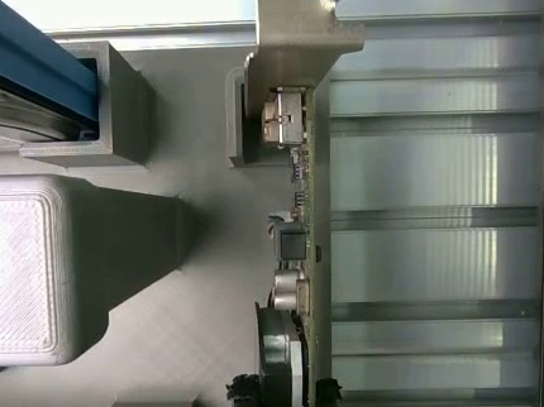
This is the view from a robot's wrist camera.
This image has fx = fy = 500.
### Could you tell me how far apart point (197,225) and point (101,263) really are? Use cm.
12.6

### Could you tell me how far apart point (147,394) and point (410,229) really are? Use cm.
13.4

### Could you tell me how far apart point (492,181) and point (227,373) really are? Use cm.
13.9

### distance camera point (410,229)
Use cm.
21.4

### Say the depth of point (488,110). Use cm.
21.3

